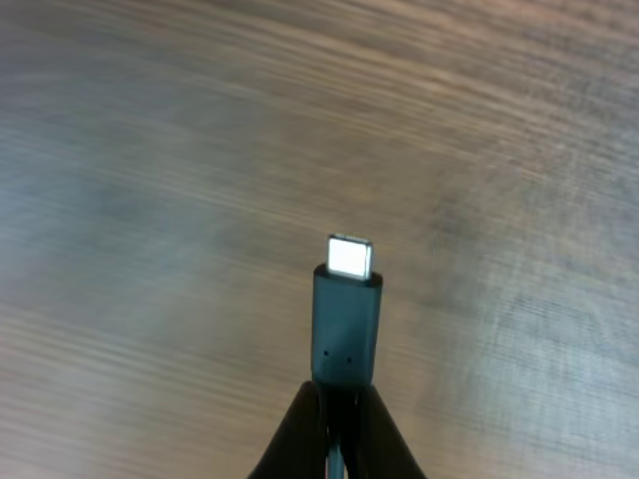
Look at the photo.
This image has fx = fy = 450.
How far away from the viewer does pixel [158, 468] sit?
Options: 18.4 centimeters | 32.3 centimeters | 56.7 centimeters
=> 18.4 centimeters
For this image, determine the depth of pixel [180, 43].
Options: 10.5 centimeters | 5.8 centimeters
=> 10.5 centimeters
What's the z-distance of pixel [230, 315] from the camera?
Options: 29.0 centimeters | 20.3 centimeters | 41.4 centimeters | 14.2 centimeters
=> 14.2 centimeters
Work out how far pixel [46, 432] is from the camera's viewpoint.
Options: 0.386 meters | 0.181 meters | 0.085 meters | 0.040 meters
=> 0.181 meters
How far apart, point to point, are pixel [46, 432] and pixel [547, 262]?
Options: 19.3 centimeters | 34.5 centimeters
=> 19.3 centimeters
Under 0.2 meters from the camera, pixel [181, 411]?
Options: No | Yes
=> Yes
